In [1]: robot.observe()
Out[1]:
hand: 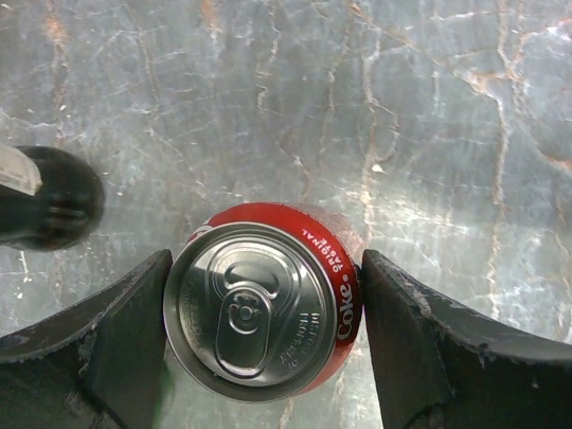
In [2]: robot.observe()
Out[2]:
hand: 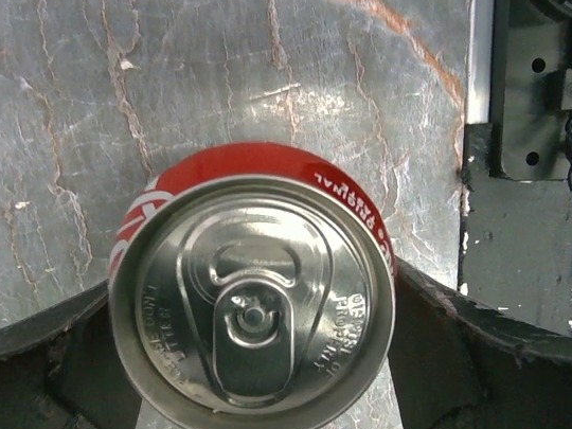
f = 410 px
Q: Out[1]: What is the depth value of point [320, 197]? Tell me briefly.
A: I'd say 9.3 in.
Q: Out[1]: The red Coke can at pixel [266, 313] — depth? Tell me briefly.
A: Estimated at 4.5 in.
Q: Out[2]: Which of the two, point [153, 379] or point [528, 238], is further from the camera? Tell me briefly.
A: I'd go with point [528, 238].
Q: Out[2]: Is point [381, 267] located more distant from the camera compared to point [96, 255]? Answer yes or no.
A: No
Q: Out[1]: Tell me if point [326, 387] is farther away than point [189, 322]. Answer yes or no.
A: Yes
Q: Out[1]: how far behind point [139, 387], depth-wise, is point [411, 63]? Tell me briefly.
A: Approximately 5.2 in.
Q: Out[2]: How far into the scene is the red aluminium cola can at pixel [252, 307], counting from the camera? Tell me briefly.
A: The red aluminium cola can at pixel [252, 307] sits about 3.4 in away.
